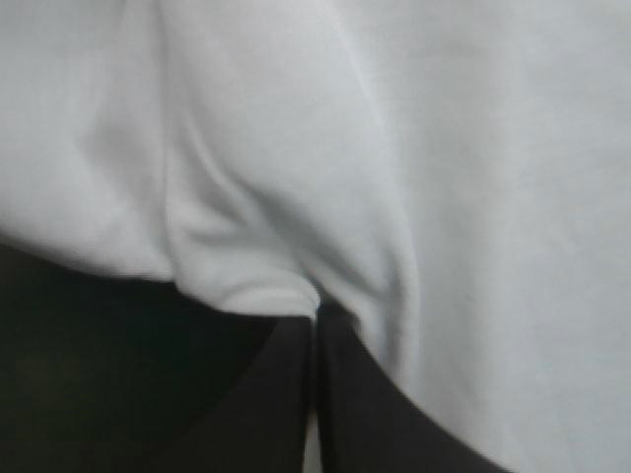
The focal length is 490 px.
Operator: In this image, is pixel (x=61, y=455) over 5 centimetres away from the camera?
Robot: yep
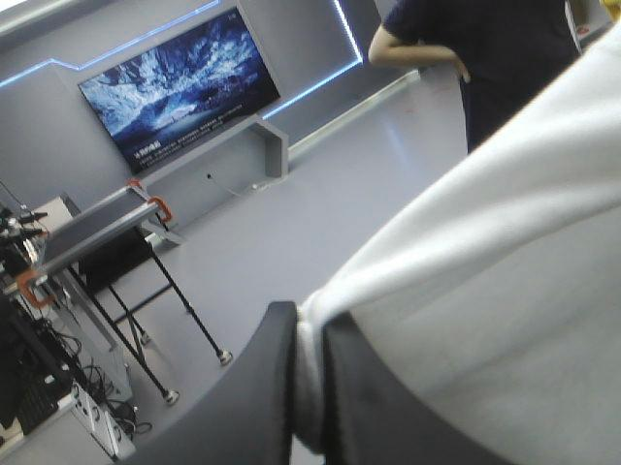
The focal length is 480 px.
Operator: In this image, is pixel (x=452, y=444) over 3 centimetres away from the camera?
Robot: yep
